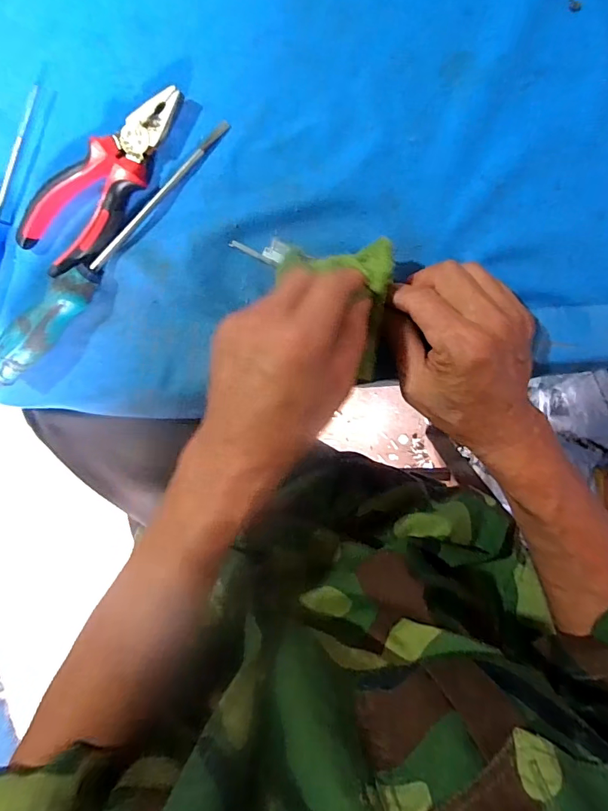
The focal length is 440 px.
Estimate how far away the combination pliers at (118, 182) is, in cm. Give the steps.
Edge pixels: (168, 86), (31, 248)
Real size parallel to the image plane ~ 15.5 cm
Apparent size = sqrt((168 - 31)**2 + (248 - 86)**2) = 212 px
Distance = focal length * real size / apparent size = 440 * 15.5 / 212 = 32.2 cm
